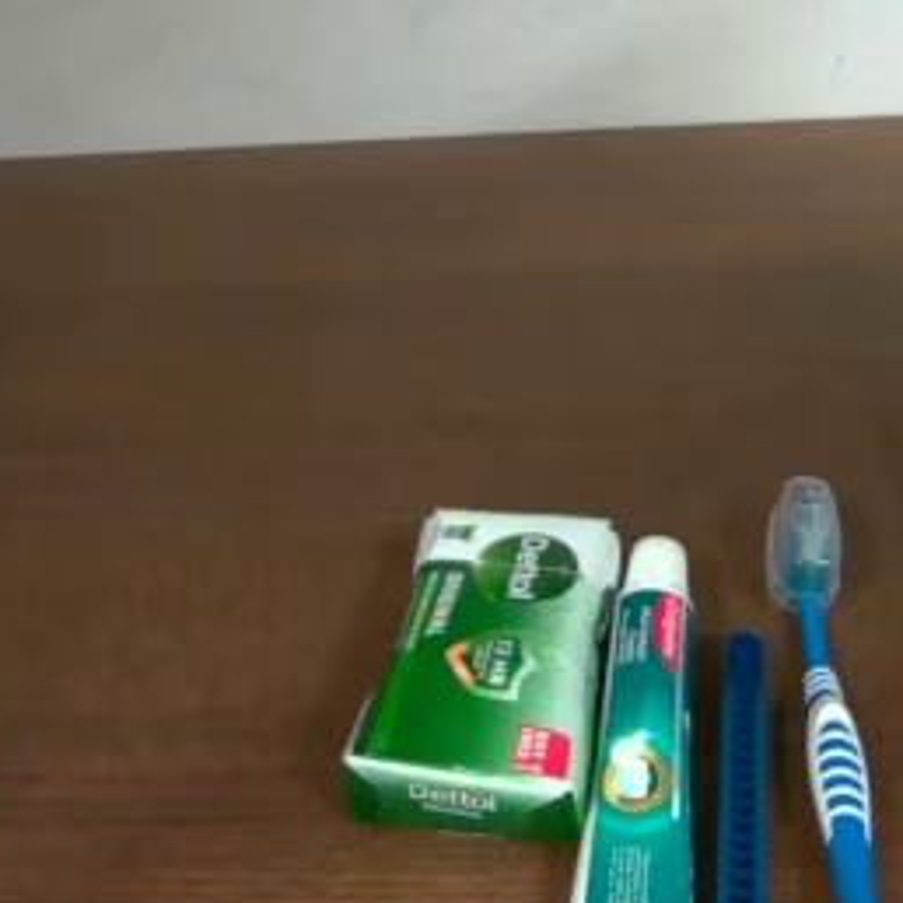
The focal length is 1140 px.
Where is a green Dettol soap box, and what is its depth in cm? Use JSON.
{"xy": [477, 719], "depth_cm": 26.7}
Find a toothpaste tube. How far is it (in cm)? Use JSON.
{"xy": [635, 869], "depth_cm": 24.7}
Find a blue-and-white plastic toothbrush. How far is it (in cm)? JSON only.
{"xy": [806, 519], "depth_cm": 32.6}
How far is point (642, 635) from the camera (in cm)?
29.4
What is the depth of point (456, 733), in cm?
26.5
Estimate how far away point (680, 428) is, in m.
0.403
